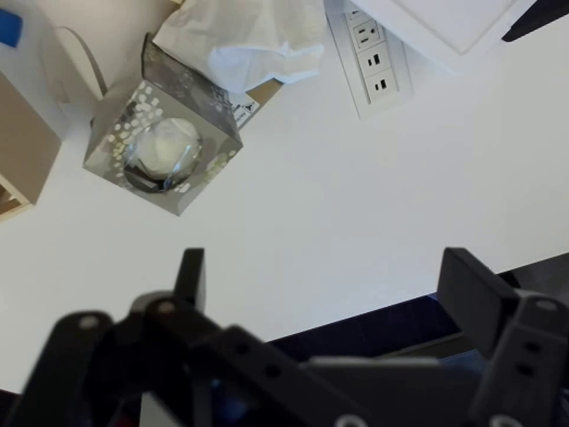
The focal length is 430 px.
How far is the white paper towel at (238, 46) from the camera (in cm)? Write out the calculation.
Actual size ≈ 18.0 cm
Endpoints: (159, 46), (322, 46)
Size in pixels = 322 - 159 = 163 px
Distance from the camera = focal length × actual size / size in pixels = 430 × 18.0 / 163 = 47.5 cm
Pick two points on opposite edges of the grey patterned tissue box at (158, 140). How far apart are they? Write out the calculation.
Actual size ≈ 14.6 cm
Endpoints: (124, 188), (204, 77)
Size in pixels = √((204 - 124)² + (188 - 77)²) = 137 px
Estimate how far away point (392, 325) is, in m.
2.758
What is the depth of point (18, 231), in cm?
69.3
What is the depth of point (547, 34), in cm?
55.8
